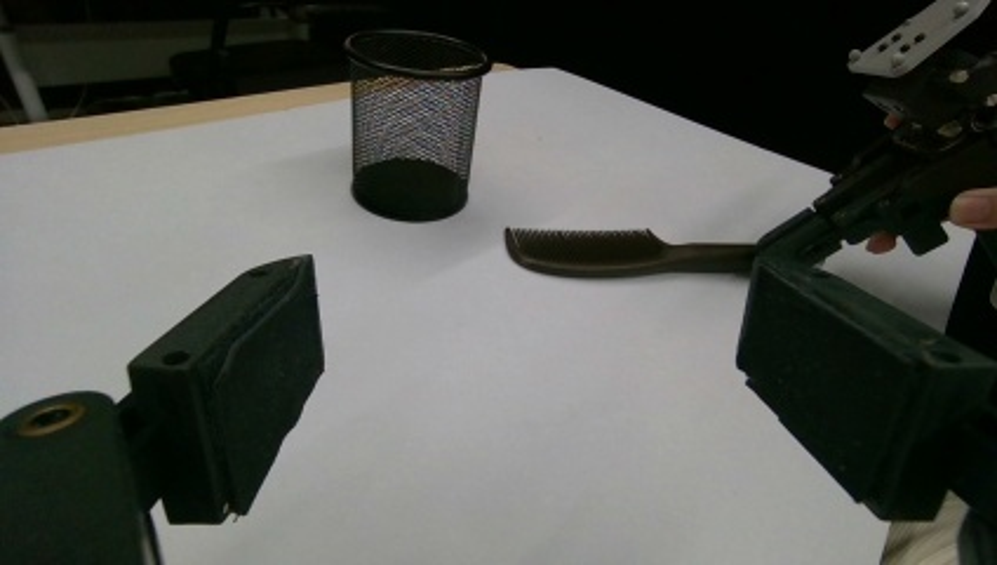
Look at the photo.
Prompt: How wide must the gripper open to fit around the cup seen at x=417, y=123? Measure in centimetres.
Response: Around 7.6 cm

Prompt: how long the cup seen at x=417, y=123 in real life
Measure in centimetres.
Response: Around 12.7 cm

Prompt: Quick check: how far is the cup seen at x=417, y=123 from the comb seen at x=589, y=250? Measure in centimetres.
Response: Around 13.4 cm

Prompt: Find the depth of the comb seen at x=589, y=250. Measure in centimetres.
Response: Around 33.5 cm

